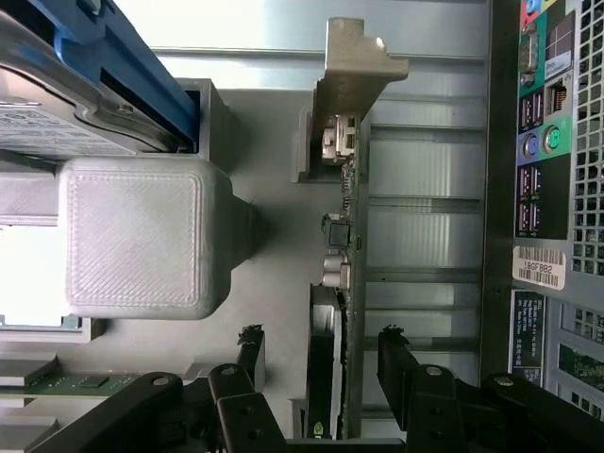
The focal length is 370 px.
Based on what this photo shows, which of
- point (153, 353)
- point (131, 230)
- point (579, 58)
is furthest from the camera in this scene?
point (153, 353)

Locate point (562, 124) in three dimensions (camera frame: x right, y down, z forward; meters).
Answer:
(0.114, -0.047, 0.161)

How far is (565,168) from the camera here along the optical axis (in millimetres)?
158

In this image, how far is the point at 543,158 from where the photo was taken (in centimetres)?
17.3

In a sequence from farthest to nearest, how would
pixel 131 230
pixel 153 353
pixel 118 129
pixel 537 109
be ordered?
pixel 153 353, pixel 537 109, pixel 118 129, pixel 131 230

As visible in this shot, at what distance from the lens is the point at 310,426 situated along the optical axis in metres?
0.132

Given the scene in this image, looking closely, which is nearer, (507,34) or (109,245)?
(109,245)

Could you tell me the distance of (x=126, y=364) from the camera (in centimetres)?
20.3

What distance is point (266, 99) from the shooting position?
204 millimetres

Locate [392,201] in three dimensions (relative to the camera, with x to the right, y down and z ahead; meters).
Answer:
(0.051, -0.017, 0.209)

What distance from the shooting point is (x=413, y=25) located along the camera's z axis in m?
0.206

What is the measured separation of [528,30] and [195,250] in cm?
20.4

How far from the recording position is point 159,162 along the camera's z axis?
65 millimetres

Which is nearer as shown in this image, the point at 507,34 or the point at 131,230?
the point at 131,230

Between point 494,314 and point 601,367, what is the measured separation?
0.159 feet

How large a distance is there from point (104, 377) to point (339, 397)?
0.138 m

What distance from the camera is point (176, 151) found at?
167 mm

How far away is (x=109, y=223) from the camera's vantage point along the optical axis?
0.063 m

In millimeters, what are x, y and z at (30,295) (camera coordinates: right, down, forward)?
(-137, 33, 186)

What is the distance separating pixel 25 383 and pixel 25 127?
0.129 metres

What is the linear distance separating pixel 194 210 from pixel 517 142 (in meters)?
0.188

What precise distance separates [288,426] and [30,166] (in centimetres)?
19.1

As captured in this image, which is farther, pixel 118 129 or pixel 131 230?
pixel 118 129
